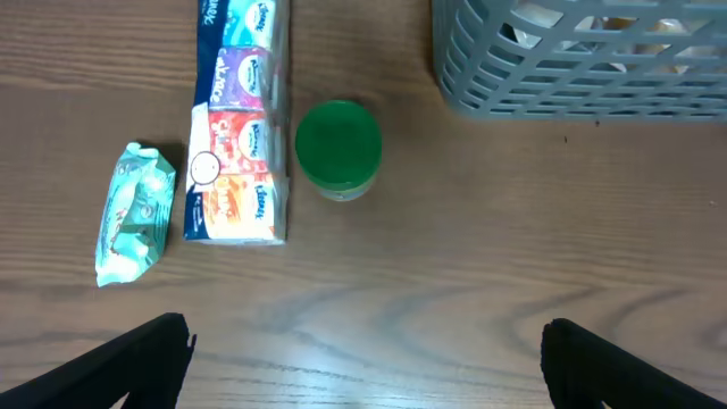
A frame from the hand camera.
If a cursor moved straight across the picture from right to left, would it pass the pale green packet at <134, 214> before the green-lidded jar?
no

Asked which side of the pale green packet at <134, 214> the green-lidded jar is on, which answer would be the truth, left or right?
right

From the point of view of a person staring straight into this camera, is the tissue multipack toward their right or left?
right

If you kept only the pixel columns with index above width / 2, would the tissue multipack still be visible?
no

